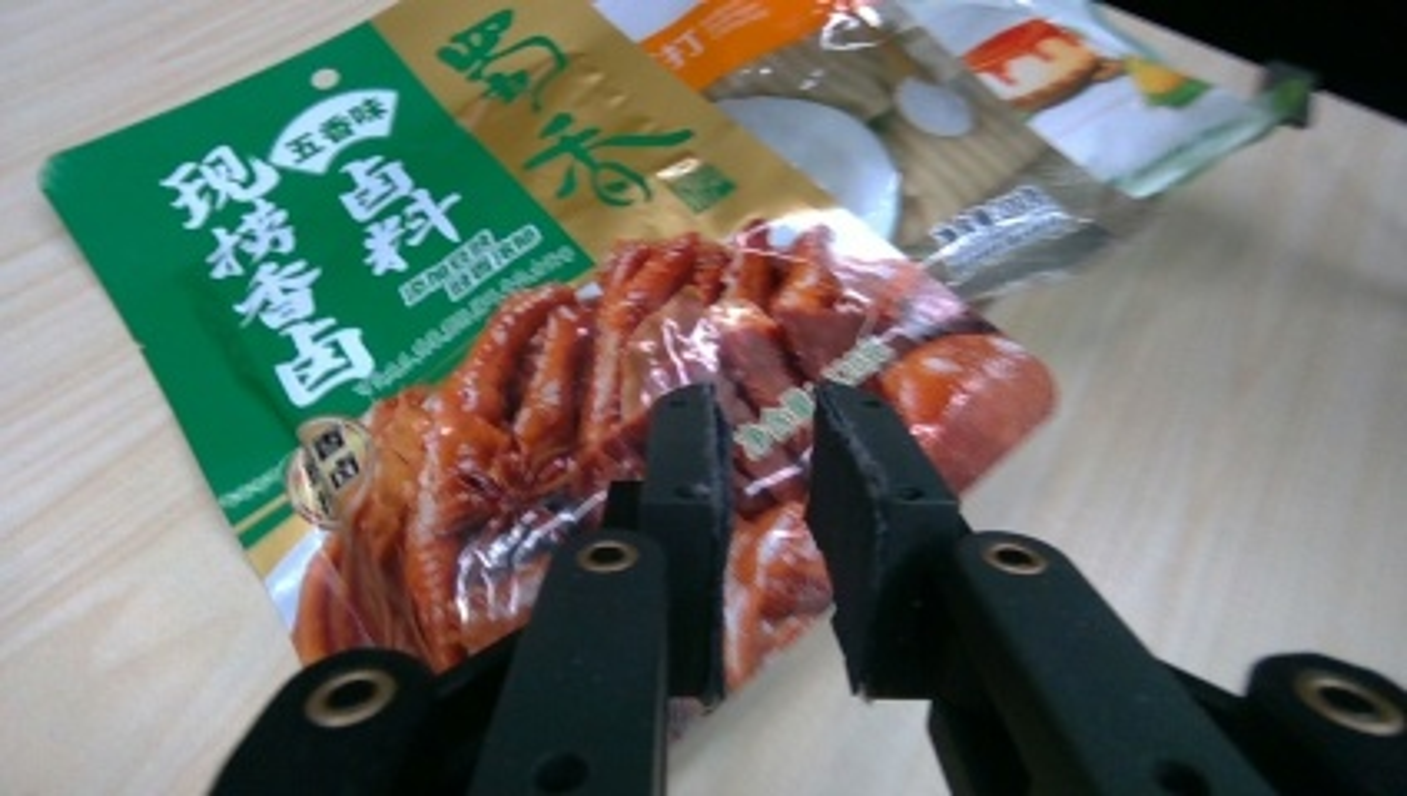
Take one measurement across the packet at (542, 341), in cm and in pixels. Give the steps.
True size ~ 16.1 cm
Edge pixels: (227, 514), (818, 191)
Apparent size = sqrt((818 - 227)**2 + (514 - 191)**2) = 674 px
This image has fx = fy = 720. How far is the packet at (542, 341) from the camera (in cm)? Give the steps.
Distance from the camera = focal length * true size / apparent size = 720 * 16.1 / 674 = 17.2 cm
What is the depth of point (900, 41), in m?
0.218
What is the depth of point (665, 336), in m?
0.166
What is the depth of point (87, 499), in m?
0.165
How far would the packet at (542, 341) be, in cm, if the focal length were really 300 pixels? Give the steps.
Distance from the camera = focal length * true size / apparent size = 300 * 16.1 / 674 = 7.2 cm
